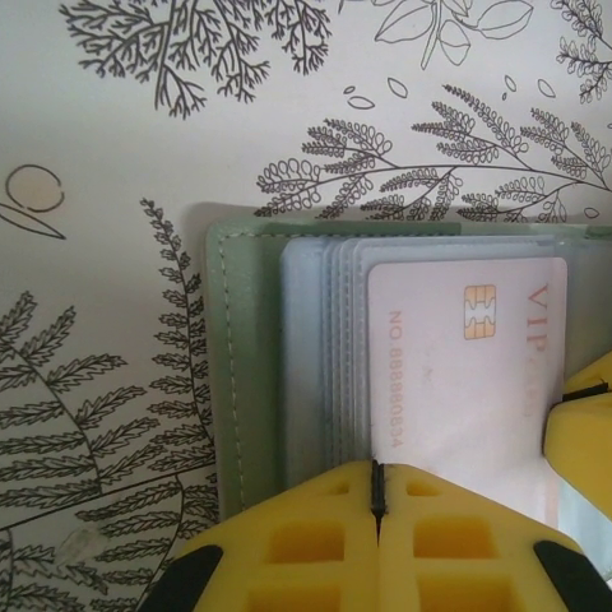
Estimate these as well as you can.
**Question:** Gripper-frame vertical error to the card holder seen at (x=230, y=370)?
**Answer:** 0.8 in up

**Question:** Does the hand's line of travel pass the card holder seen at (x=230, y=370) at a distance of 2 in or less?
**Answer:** yes

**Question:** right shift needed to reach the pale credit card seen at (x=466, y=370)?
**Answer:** yes

